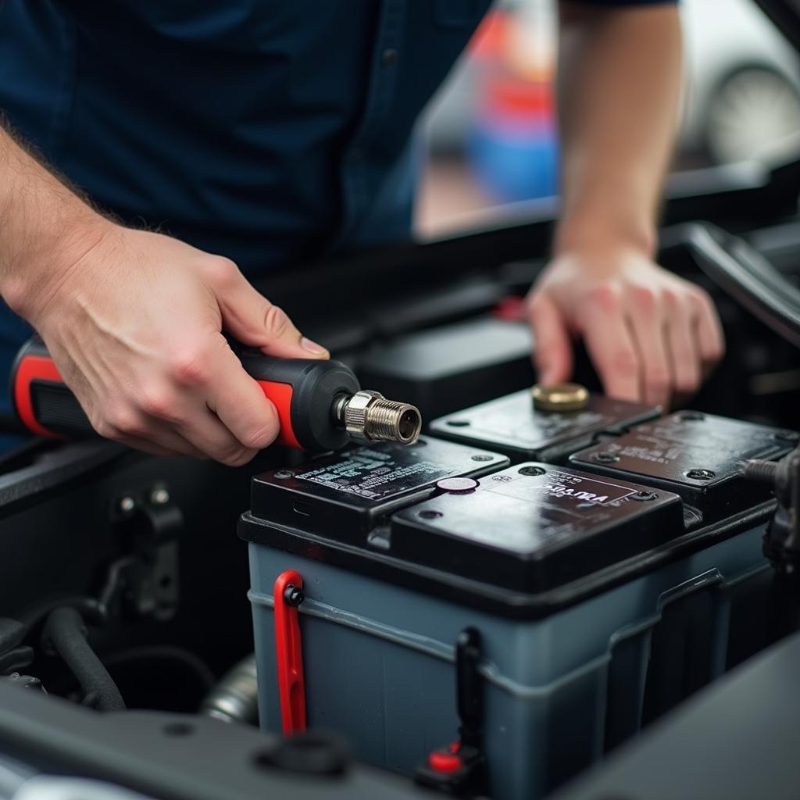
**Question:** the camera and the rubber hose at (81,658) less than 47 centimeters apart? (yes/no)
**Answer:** No

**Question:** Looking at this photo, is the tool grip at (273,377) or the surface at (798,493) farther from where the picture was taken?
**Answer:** The tool grip at (273,377)

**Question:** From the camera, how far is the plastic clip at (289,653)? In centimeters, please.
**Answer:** 77.4 centimeters

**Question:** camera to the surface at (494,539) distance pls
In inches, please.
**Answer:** 27.4 inches

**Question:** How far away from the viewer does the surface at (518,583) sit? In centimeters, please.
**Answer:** 68.4 centimeters

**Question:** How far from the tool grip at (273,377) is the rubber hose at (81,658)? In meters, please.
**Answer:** 0.158 meters

